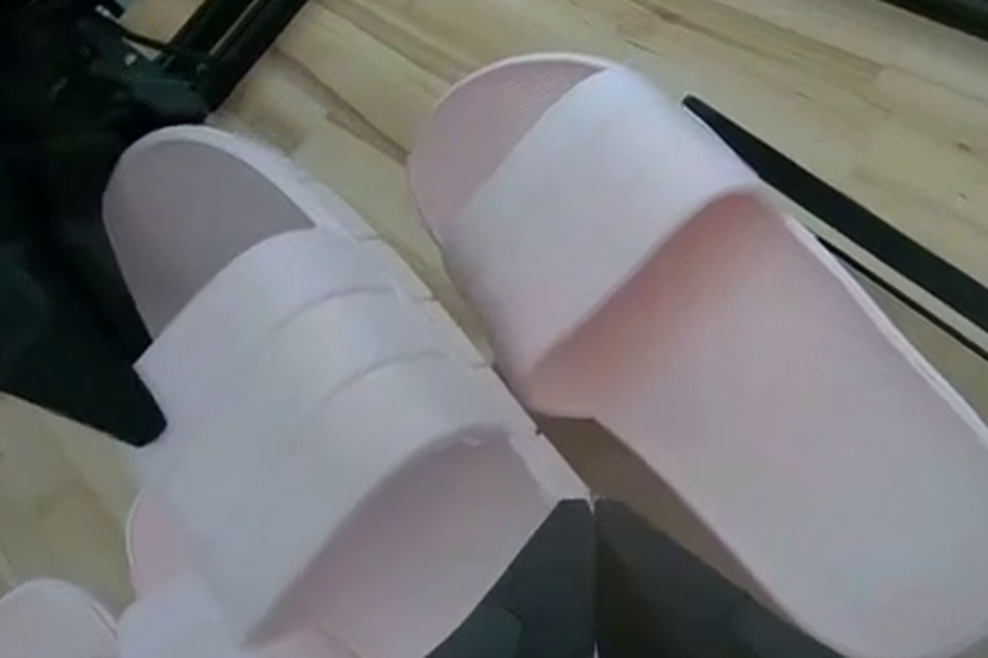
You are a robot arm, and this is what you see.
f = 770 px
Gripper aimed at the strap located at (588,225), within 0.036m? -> yes
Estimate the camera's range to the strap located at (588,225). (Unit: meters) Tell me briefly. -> The strap located at (588,225) is at a depth of 0.24m.
